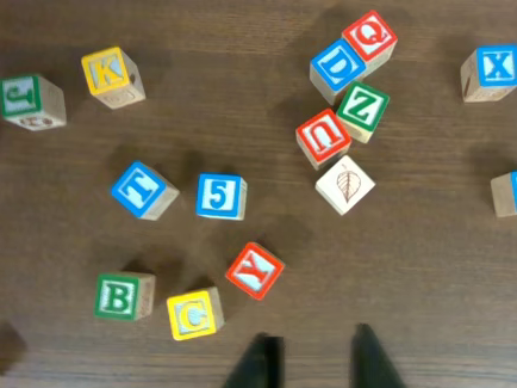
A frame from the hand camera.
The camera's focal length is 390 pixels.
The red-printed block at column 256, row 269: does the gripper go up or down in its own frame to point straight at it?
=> Down
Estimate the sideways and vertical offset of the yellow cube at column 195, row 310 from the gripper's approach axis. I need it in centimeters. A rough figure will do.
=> Left 7 cm, then down 11 cm
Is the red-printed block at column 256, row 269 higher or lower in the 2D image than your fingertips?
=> Higher
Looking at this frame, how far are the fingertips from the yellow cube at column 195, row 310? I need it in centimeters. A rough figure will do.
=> ~19 cm
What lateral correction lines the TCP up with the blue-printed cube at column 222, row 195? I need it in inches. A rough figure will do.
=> Left 2 in
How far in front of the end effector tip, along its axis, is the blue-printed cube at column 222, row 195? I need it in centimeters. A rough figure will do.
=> ~18 cm
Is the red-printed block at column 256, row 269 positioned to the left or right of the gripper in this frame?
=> Left
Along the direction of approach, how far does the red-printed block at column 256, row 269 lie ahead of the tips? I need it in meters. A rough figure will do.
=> ~0.16 m
